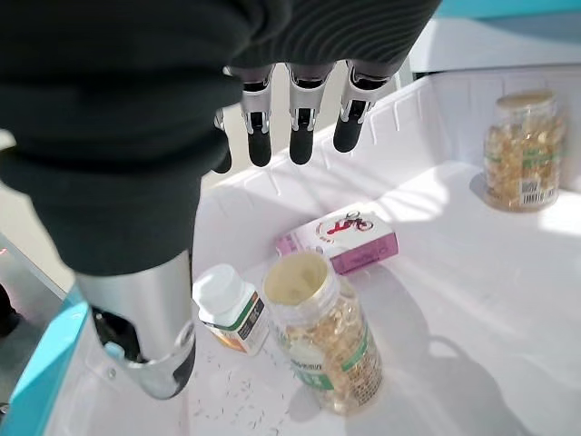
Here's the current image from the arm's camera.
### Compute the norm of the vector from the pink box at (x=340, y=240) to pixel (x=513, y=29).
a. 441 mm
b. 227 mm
b.

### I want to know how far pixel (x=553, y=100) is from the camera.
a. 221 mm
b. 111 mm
a.

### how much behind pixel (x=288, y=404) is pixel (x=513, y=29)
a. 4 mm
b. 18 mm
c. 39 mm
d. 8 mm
c.

